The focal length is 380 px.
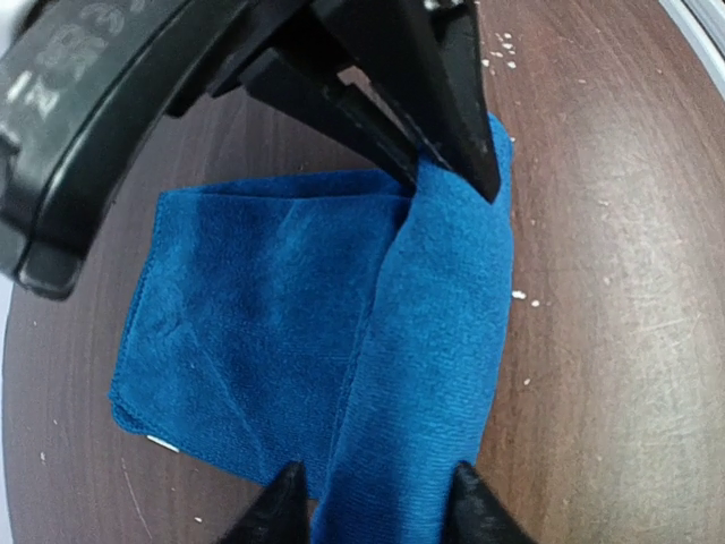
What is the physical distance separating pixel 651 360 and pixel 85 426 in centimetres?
34.5

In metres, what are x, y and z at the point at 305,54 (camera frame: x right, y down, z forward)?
(-0.018, -0.061, 0.089)

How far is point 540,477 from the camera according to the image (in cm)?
11.5

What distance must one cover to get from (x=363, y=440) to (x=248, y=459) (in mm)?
92

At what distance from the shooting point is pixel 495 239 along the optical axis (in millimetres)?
101

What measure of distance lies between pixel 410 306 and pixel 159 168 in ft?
0.807

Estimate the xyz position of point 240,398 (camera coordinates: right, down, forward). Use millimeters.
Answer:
(-59, 51, 159)

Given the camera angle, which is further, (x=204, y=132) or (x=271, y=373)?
(x=204, y=132)

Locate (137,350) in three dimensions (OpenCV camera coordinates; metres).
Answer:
(-0.138, 0.039, 0.193)

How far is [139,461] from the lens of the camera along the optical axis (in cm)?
18.8

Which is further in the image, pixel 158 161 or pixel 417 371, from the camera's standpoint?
pixel 158 161

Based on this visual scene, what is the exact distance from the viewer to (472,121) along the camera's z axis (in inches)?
4.28

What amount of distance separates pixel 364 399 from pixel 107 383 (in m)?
0.224

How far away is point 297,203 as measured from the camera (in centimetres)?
16.9

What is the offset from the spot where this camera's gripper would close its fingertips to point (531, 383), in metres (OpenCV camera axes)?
(0.056, -0.017, 0.033)

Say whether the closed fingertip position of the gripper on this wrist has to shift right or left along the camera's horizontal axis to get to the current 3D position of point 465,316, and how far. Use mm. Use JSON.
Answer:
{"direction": "right", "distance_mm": 22}

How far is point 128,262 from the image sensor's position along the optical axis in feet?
0.766

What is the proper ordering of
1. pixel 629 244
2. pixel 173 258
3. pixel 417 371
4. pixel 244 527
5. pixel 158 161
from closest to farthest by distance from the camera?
pixel 244 527 < pixel 417 371 < pixel 629 244 < pixel 173 258 < pixel 158 161

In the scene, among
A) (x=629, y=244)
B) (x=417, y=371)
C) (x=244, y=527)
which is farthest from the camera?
(x=629, y=244)

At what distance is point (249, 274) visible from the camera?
17.2 centimetres

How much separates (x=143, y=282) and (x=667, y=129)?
0.291 meters

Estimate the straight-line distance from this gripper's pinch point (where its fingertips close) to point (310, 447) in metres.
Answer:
0.056

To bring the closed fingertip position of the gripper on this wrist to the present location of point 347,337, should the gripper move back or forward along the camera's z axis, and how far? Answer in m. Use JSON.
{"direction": "forward", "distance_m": 0.053}

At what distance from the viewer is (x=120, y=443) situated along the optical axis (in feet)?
0.649

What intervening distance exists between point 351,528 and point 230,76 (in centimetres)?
12.7

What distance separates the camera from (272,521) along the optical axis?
2.53 inches
